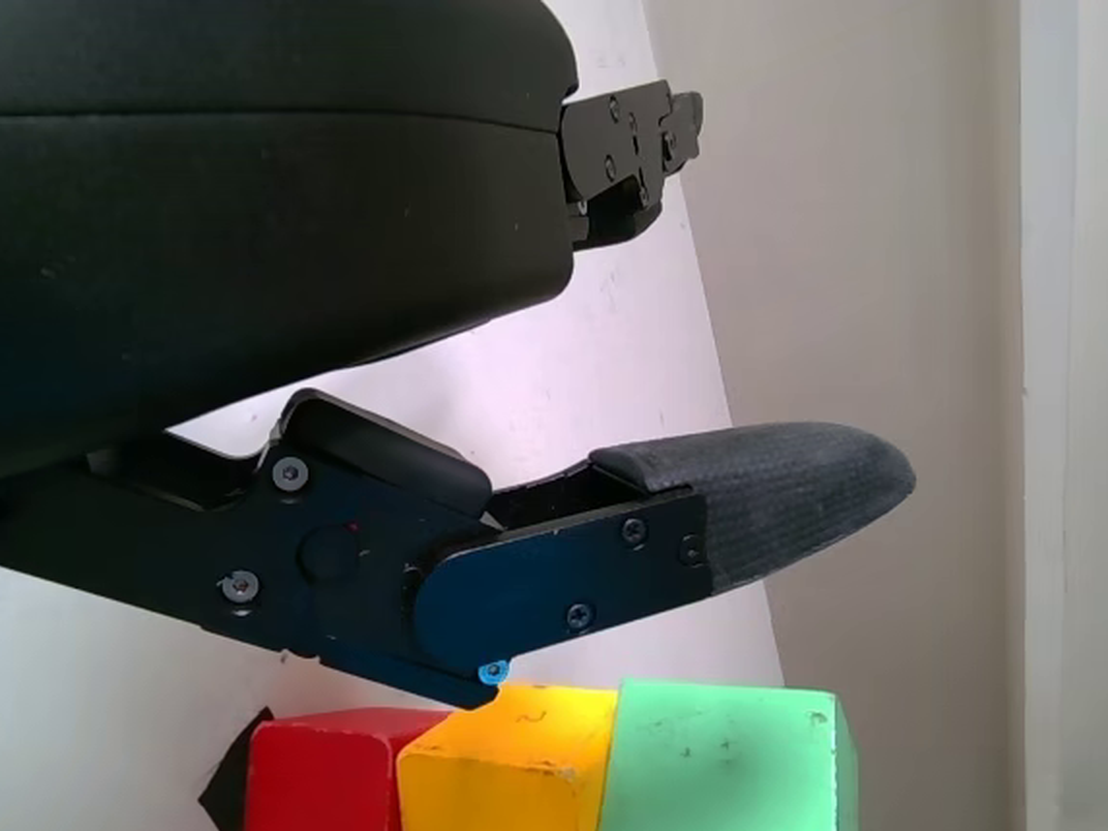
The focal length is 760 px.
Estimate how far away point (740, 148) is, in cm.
55.3
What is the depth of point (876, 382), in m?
0.592
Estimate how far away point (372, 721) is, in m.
0.197
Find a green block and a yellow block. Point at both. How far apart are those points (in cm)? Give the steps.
Green block: pixel (692, 795), depth ≈ 16.1 cm
Yellow block: pixel (502, 783), depth ≈ 16.7 cm
Offset across the image ≈ 4.0 cm
Depth offset = 16.7 - 16.1 = 0.6 cm
Distance = √(offset across the image² + depth offset²) = √(4.0² + 0.6²) = 4.0 cm
